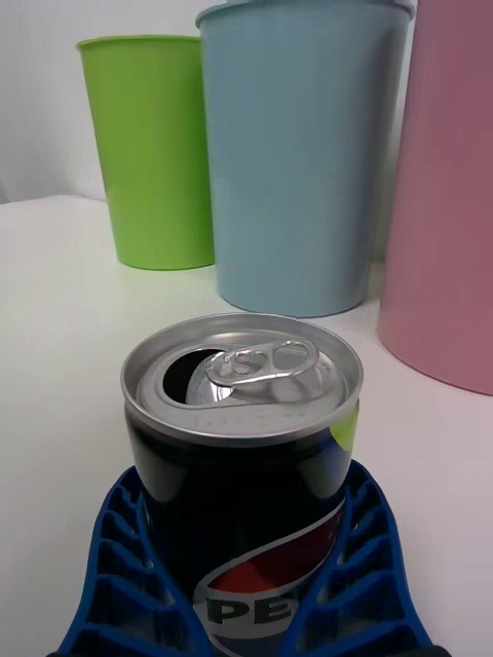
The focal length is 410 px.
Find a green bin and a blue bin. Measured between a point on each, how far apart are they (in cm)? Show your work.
Green bin: at (155, 155), depth ≈ 40.4 cm
Blue bin: at (298, 155), depth ≈ 29.1 cm
Offset in the image plane ≈ 13.7 cm
Depth offset = 40.4 − 29.1 = 11.3 cm
Distance = √(offset in the image plane² + depth offset²) = √(13.7² + 11.3²) = 17.8 cm
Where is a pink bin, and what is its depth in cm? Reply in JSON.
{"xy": [452, 204], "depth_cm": 22.1}
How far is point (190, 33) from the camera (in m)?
0.56
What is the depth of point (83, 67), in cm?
39.9
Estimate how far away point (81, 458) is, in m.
0.21
